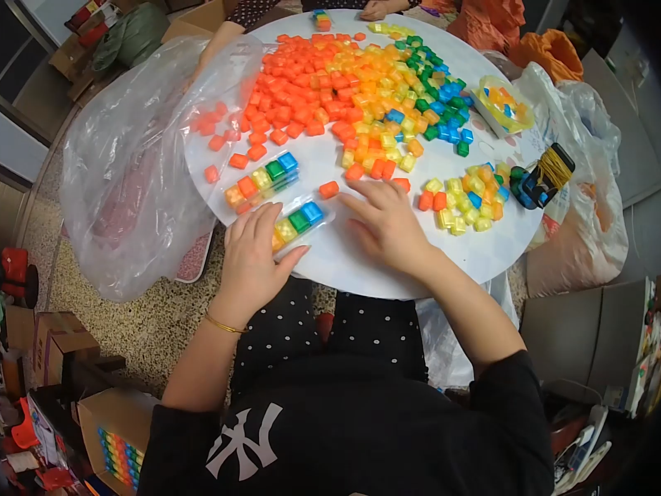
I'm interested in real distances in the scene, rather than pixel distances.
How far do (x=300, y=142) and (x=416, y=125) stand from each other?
0.666ft

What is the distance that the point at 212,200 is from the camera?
1.209 ft

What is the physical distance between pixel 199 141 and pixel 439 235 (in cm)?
44.9

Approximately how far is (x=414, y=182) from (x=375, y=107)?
0.147 metres

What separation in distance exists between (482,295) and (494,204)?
0.183m

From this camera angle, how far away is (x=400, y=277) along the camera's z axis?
353mm

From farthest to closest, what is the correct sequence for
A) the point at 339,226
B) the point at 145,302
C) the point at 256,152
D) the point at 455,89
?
the point at 145,302
the point at 455,89
the point at 256,152
the point at 339,226

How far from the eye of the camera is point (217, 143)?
0.388 m

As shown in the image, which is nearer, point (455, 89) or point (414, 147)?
point (414, 147)

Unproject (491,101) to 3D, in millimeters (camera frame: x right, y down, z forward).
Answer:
(343, -295, 380)

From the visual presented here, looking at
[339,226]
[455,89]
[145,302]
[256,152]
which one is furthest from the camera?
[145,302]

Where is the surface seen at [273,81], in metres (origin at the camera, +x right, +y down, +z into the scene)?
(-0.099, -0.314, 0.393)

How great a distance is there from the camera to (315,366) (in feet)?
1.270

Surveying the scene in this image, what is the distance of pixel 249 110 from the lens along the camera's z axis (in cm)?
40.0

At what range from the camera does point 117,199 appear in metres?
0.469

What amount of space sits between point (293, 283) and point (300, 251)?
181mm

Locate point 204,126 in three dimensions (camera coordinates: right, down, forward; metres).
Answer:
(-0.233, -0.230, 0.395)

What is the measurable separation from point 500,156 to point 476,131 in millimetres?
71

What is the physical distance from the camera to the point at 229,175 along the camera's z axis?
0.379 metres

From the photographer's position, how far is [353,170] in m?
0.377

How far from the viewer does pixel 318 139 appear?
1.310 feet

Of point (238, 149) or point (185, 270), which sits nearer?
point (238, 149)
